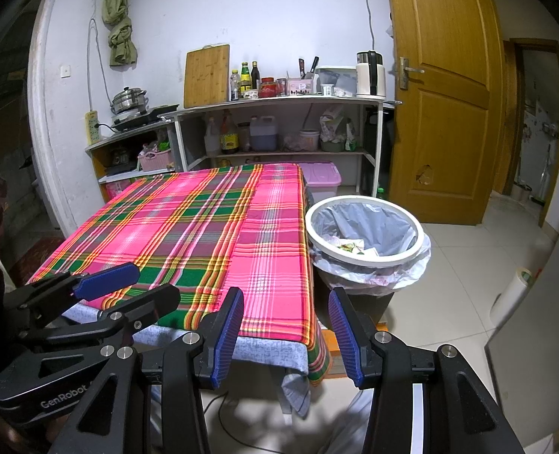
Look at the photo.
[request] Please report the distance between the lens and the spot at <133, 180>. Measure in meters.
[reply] 1.257
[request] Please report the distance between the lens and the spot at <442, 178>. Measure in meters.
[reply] 1.118
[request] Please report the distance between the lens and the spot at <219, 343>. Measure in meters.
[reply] 0.075
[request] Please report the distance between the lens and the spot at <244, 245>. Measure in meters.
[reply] 0.347
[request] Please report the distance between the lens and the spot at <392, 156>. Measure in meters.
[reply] 1.140
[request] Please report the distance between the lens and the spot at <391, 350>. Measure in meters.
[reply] 0.067
